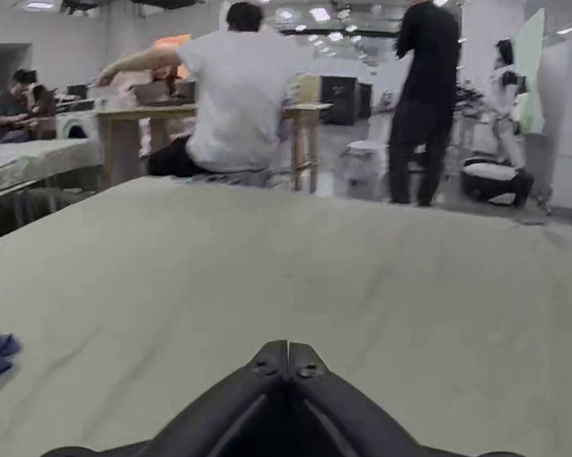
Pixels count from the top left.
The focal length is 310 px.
Which lies at a shorter distance from the camera: point (112, 420) or point (399, 332)?
Answer:
Point (112, 420).
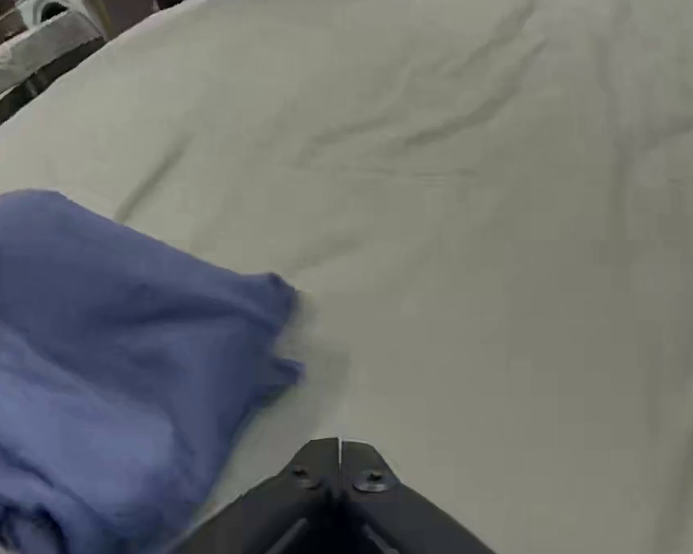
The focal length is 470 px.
Which lies at a shorter distance from the camera: point (181, 48) or point (689, 479)?
Answer:
Point (689, 479).
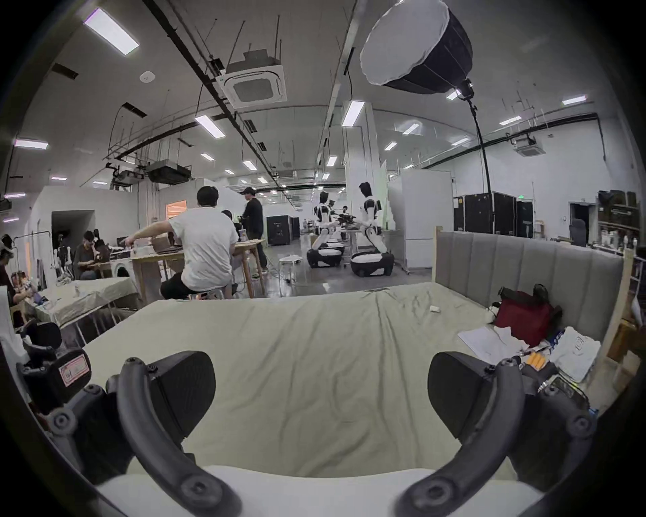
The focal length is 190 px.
Which lies at a shorter distance from the camera: point (279, 169) or point (312, 89)?
Answer:
Point (312, 89).
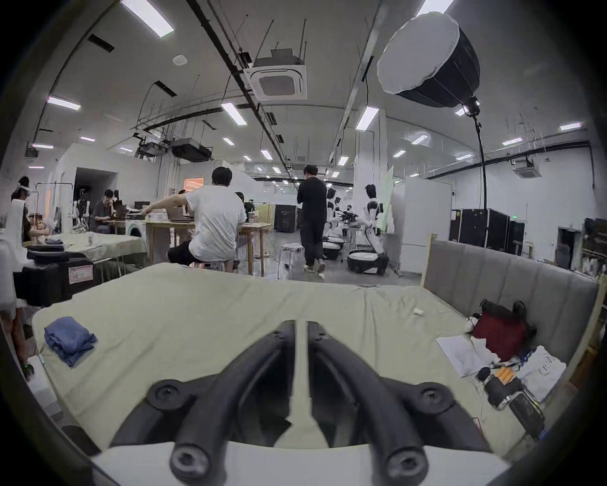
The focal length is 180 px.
Which lies at a shorter distance from the camera: point (383, 242) or point (332, 141)?
Answer:
Point (383, 242).
